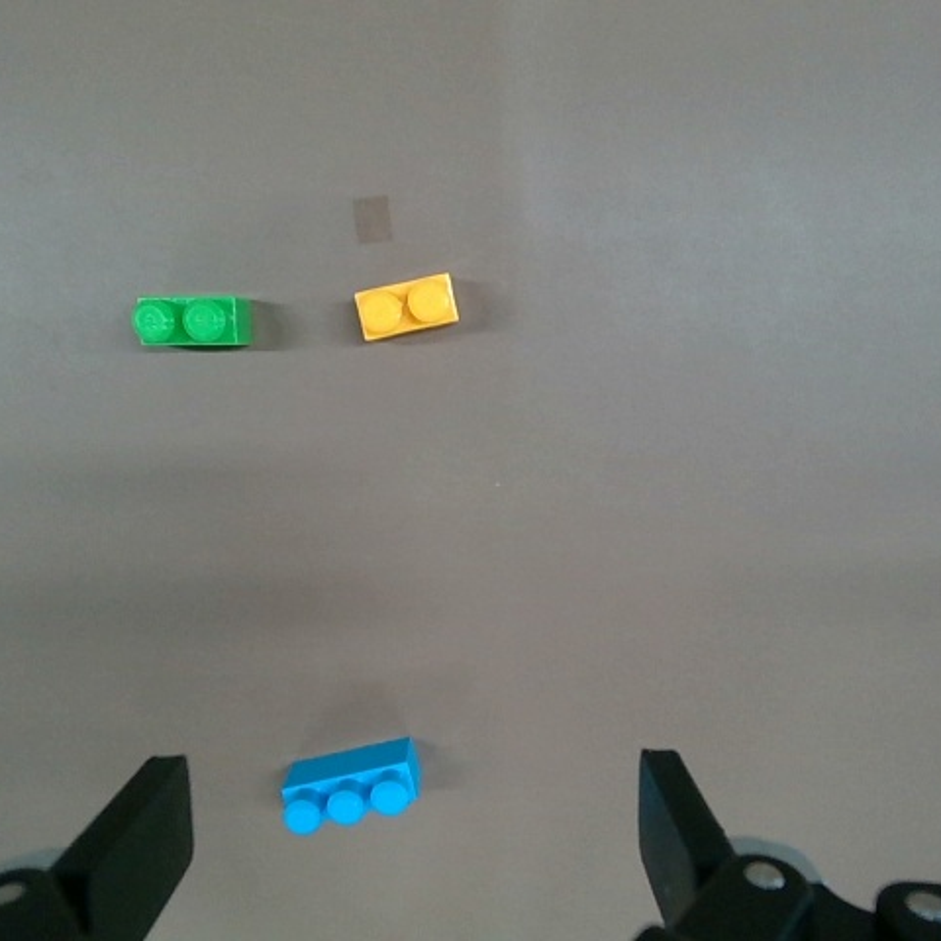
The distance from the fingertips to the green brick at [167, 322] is thirty-nine centimetres.
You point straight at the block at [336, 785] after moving eight centimetres to the left and nineteen centimetres down.
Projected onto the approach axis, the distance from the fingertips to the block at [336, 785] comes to thirty-six centimetres.
